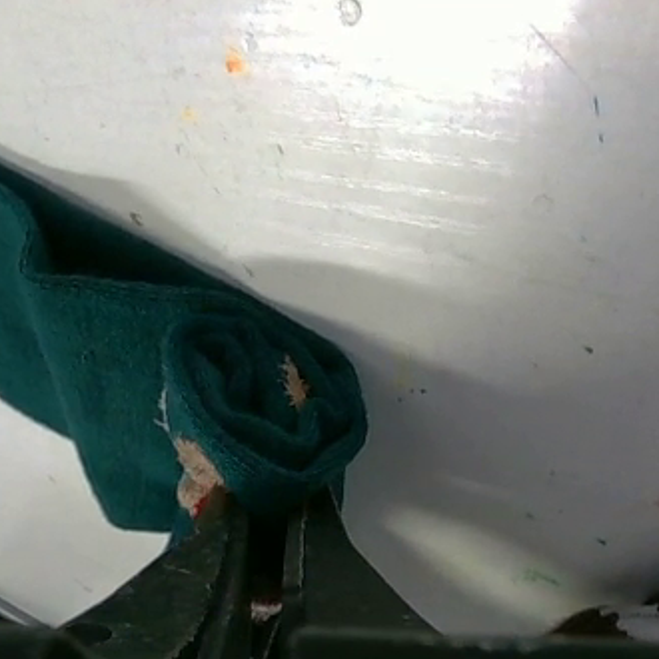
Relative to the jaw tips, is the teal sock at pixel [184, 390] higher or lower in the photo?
Higher.
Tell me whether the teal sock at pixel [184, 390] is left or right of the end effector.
Left.
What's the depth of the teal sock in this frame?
Approx. 13.1 cm.
